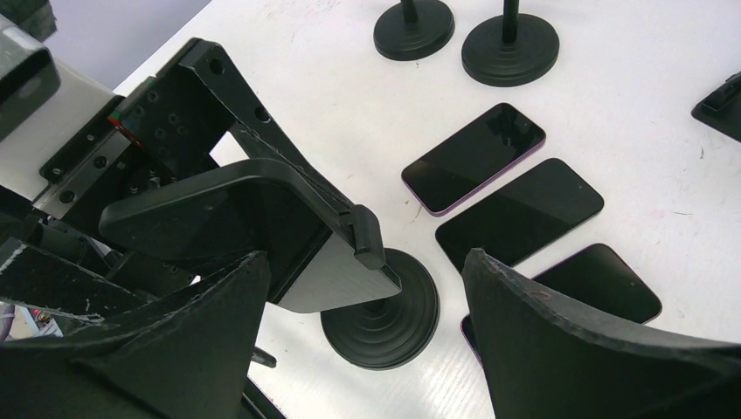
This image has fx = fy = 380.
(1) Were the photo reflected across its horizontal midline, where would the black phone at 592,277 end up, left or right?
Solution: right
(2) To centre the black phone at 592,277 in the photo, should the black phone at 592,277 be slid left or right, as seen from the camera?
Solution: left
(3) Turn this picture through a full turn: is the phone stand at 510,45 then on the right or left of it?
Solution: right
(4) Would the phone stand at 510,45 sit on the right once the photo is rotated through 180 degrees?
Solution: no
